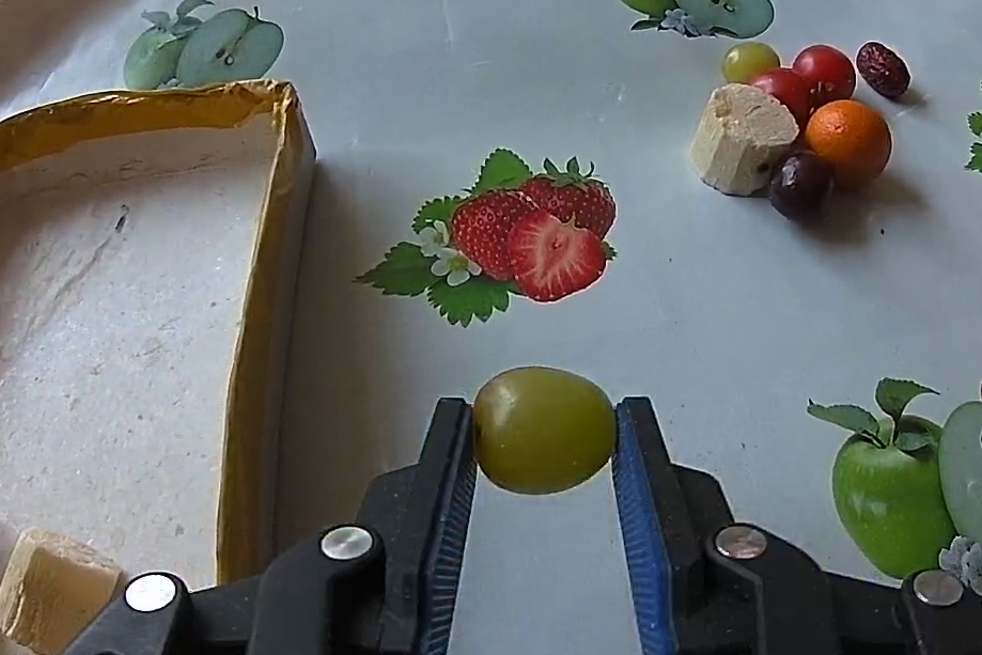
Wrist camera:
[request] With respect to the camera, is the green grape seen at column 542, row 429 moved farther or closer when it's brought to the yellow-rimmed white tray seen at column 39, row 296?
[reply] farther
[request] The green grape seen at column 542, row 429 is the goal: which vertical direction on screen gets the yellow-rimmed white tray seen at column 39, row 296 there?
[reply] down
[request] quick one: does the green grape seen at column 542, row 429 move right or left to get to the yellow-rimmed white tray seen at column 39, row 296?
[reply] left
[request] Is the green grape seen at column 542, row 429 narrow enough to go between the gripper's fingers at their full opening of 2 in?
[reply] yes
